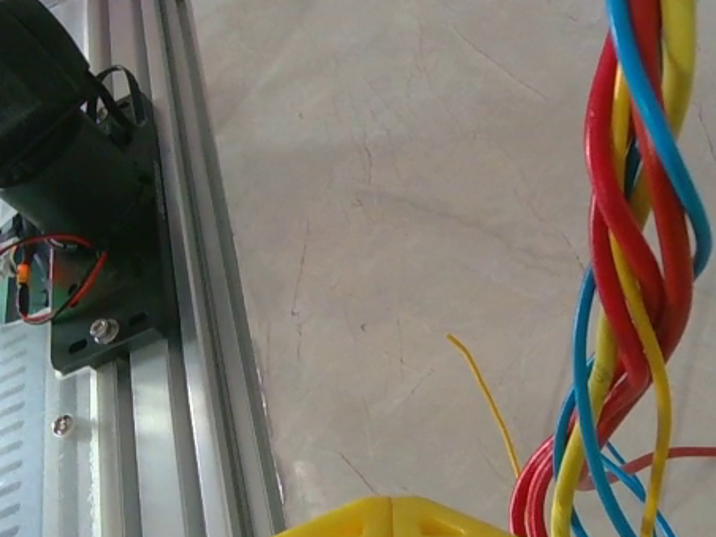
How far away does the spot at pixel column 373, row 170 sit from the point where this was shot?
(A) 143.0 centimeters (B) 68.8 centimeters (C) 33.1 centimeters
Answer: (C)
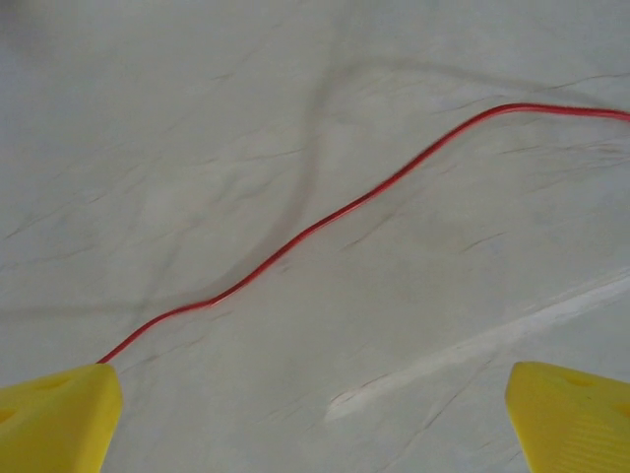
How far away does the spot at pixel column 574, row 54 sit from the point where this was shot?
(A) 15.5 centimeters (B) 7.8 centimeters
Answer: (A)
